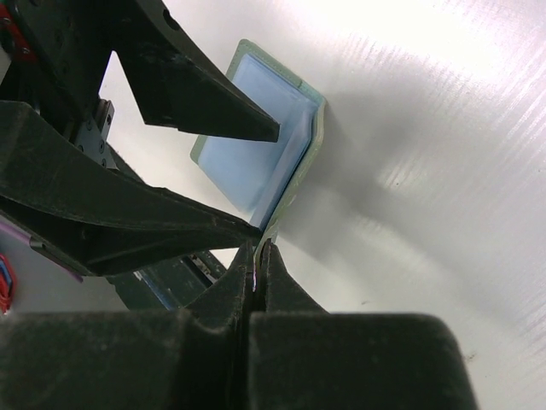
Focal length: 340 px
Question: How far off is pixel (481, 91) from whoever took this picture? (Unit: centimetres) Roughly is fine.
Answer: Pixel (481, 91) is at a depth of 16 cm.

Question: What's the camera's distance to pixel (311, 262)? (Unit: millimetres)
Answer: The range from the camera to pixel (311, 262) is 233 mm.

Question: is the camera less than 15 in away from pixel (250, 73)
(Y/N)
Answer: Y.

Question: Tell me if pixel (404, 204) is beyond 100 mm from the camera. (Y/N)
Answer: Y.

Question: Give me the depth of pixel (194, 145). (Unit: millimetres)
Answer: In camera coordinates, pixel (194, 145) has a depth of 282 mm.

